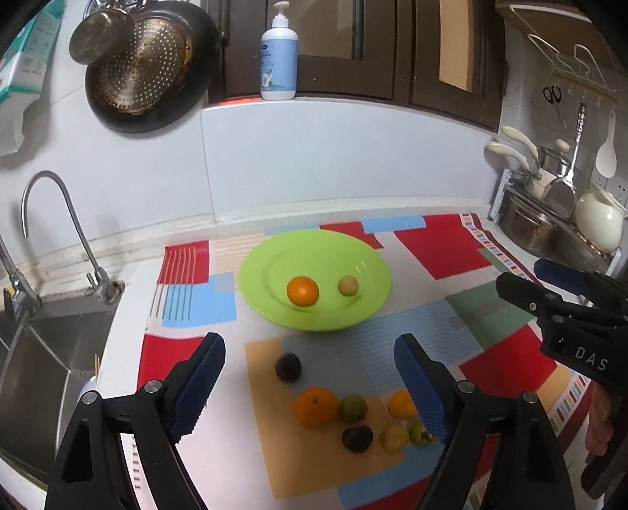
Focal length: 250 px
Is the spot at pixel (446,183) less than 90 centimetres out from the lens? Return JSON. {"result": true}
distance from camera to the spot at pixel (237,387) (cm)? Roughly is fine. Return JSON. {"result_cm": 23}
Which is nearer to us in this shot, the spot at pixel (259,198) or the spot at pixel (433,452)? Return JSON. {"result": "spot at pixel (433,452)"}
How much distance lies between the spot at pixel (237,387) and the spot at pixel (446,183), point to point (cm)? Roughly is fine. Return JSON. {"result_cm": 58}
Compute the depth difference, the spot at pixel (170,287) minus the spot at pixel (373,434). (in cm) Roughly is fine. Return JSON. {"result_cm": 15}
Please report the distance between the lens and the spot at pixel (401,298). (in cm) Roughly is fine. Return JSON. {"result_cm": 34}
